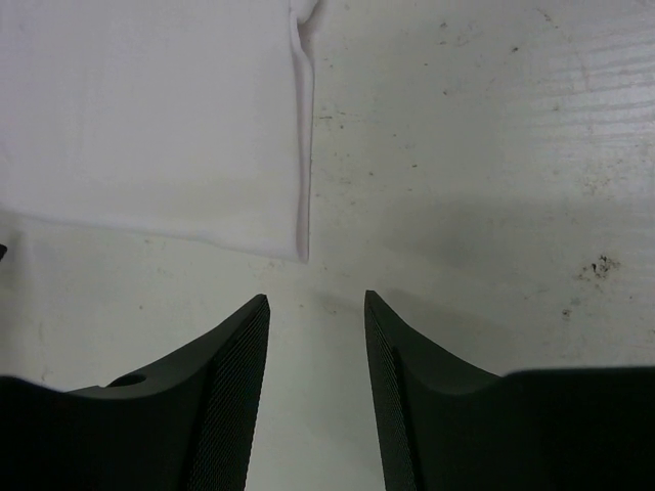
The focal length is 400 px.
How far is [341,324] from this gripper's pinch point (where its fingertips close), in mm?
39

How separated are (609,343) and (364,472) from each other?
0.121 m

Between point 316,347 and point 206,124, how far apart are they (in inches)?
5.16

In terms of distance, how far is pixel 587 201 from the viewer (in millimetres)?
125

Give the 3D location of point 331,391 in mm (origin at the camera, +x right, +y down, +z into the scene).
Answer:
(1, 68, 192)

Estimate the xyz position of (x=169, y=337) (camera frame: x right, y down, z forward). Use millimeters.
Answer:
(-104, 57, 261)

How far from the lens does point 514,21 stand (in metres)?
0.130

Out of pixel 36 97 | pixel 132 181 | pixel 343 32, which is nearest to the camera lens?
pixel 343 32

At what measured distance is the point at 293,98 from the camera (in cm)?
18.2

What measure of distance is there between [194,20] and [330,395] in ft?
0.673

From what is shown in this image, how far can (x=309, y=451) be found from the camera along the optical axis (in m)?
0.205

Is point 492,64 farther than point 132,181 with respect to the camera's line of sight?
No

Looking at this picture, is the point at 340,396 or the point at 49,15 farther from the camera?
the point at 49,15

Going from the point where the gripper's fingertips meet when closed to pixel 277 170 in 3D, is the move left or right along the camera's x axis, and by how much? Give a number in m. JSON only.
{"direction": "left", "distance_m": 0.020}

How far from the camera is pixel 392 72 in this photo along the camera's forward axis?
155 mm

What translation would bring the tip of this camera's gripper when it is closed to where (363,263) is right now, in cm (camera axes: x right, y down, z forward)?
(2.0, -1.3, 2.4)

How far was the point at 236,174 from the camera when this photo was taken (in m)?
0.208

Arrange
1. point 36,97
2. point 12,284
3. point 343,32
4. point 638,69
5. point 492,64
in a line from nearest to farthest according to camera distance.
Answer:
point 638,69
point 492,64
point 343,32
point 36,97
point 12,284

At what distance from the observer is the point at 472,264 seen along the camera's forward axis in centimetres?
14.8

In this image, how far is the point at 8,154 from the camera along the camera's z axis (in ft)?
1.209

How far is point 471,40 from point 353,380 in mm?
145

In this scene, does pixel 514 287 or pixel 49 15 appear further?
pixel 49 15

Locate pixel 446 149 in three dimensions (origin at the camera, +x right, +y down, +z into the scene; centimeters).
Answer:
(4.3, -3.6, 14.8)

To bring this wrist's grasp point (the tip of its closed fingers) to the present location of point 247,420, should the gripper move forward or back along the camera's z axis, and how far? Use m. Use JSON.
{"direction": "back", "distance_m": 0.045}

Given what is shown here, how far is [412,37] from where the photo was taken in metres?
0.149

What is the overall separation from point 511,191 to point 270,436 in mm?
176

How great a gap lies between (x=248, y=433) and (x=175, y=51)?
0.680 feet
